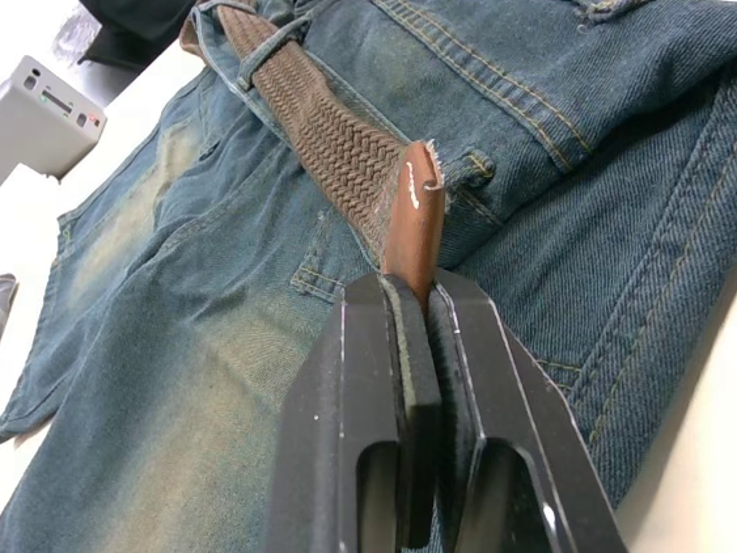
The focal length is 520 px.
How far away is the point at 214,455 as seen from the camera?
0.690 ft

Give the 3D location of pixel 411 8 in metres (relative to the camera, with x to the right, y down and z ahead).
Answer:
(0.020, -0.126, 0.245)

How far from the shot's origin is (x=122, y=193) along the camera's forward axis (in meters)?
0.467

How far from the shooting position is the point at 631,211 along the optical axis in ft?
0.467

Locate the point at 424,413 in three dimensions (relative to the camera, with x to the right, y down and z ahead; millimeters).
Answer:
(7, 16, 61)

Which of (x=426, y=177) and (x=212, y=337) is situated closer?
(x=426, y=177)

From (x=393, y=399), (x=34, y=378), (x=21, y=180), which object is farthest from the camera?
(x=21, y=180)

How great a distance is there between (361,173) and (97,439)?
0.649ft

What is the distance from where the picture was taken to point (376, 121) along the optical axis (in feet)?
0.743

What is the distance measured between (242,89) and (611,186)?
217 millimetres

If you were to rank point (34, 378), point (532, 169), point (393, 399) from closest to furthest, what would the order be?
point (393, 399)
point (532, 169)
point (34, 378)

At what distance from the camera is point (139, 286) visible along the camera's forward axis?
283 mm

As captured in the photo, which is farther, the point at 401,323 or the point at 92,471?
the point at 92,471

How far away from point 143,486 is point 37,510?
0.085m

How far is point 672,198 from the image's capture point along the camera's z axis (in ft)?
0.451

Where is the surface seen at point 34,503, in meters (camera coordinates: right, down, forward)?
(-0.176, 0.120, 0.268)

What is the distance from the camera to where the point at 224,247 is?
0.278 metres

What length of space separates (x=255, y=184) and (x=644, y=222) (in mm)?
211

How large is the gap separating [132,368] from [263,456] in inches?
4.54

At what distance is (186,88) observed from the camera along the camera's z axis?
47.1cm

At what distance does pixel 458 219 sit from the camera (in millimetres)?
159

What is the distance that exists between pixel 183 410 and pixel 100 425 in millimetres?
60

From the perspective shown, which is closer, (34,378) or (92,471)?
(92,471)
